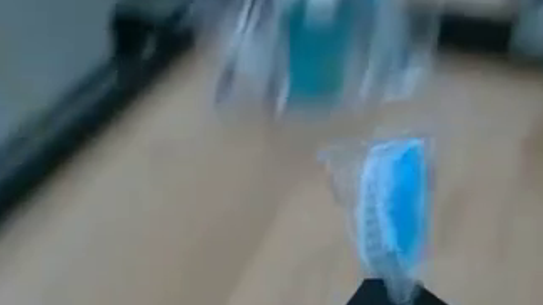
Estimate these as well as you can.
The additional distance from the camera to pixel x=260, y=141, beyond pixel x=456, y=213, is 7.2 centimeters.
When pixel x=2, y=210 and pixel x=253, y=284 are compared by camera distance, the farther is pixel x=2, y=210.
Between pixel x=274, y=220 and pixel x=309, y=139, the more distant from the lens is pixel x=309, y=139.
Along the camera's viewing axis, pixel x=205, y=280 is 31.0 centimeters out.
